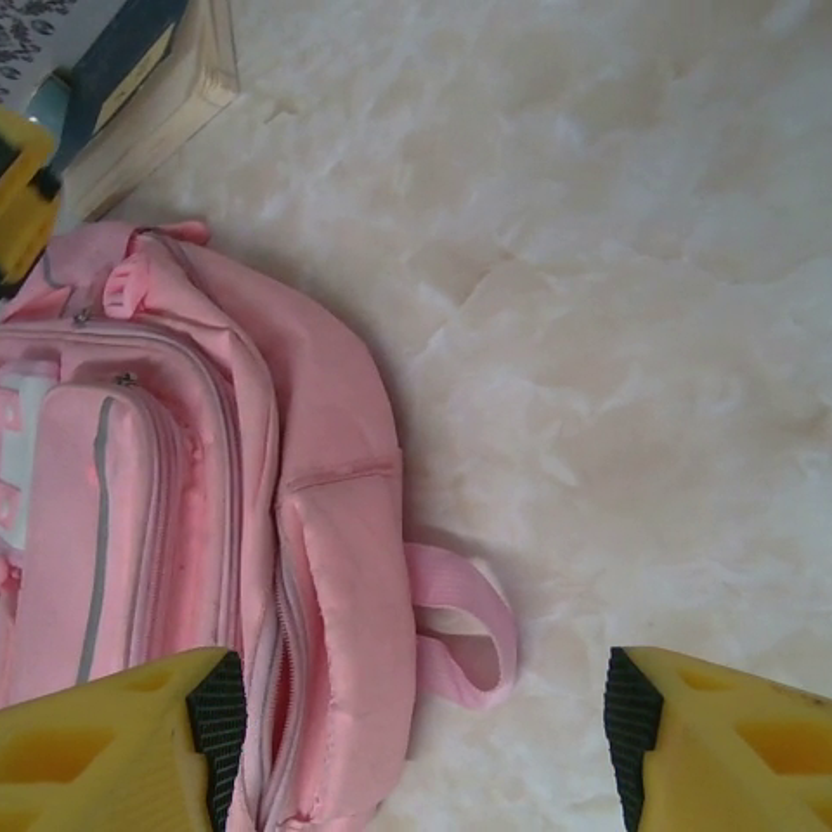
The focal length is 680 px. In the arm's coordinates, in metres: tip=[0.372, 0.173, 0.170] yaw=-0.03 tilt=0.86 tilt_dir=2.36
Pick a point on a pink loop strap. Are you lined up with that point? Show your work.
Pink loop strap: pixel (465, 633)
Going straight down, the gripper lands at: (752, 568)
Offset right in the picture ~ -0.112 m
Offset up in the picture ~ -0.034 m
Picture right, in the arm's axes = (cos(yaw), sin(yaw)) = (cos(-0.03), sin(-0.03)) = (1.000, -0.030)
Picture up, in the arm's axes = (-sin(yaw), cos(yaw)) = (0.030, 1.000)
Move = offset right * picture right + offset up * picture up = -0.112 * (1.000, -0.030) + (-0.034) * (0.030, 1.000) = (-0.113, -0.031) m
Goal = tip + move = (0.372, 0.173) + (-0.113, -0.031) = (0.259, 0.142) m
Distance to move = sqrt((-0.113)**2 + (-0.031)**2) = 0.117 m
Lined up (within 0.02 m)? 0.117 >= 0.02, so no
